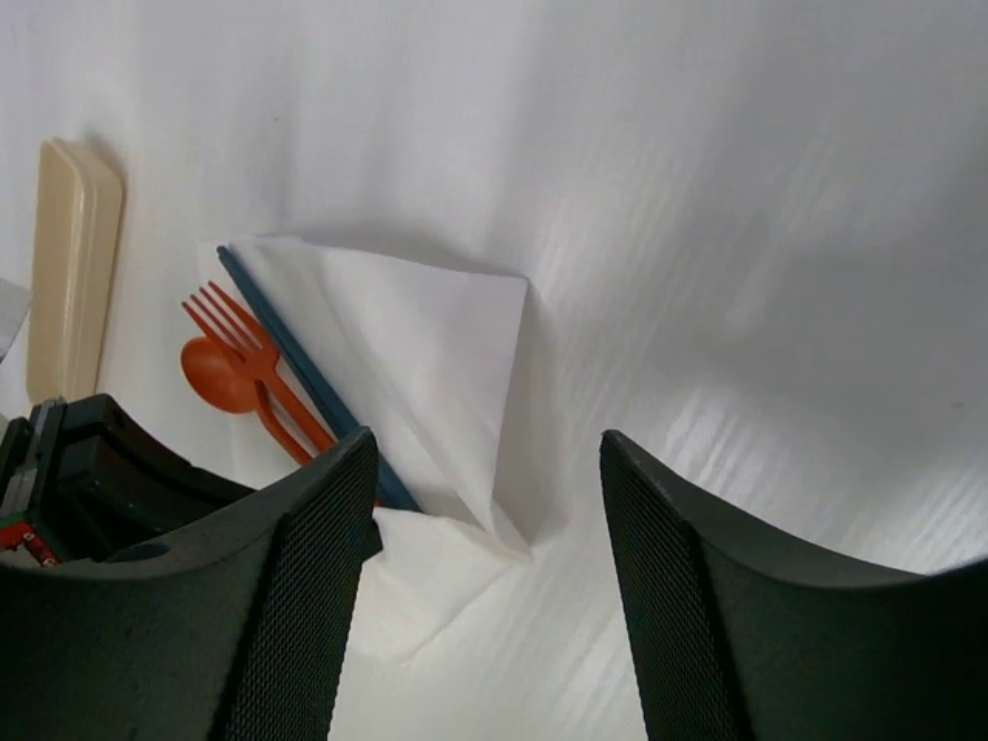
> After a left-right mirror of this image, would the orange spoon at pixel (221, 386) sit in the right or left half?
right
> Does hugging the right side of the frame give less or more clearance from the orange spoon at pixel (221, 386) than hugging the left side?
more
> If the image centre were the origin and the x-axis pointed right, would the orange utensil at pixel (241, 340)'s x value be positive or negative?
negative
